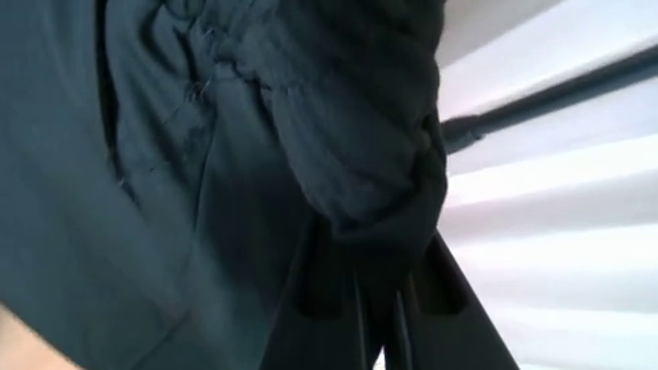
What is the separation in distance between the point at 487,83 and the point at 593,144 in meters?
0.223

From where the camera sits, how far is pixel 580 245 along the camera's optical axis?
0.882 m

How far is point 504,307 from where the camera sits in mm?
1178

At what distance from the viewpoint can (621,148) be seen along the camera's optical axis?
724mm

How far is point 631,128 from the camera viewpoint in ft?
2.286

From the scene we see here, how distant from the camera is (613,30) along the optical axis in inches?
25.73

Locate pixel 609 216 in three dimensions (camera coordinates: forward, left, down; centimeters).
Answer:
(80.4, -53.3, 6.0)

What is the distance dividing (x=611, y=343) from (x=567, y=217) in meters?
0.363

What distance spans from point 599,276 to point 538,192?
0.740 feet

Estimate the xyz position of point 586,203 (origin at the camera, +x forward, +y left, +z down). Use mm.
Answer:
(823, -500, 35)

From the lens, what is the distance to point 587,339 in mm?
1020

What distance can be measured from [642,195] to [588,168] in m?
0.096

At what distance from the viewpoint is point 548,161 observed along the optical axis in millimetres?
838

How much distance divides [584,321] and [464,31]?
0.725 meters

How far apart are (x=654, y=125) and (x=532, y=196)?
27.5cm

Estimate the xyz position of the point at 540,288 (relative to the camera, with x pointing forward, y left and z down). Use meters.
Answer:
(1.036, -0.520, 0.255)

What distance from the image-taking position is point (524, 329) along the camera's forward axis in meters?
1.167

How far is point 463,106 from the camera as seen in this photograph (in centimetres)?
91.8
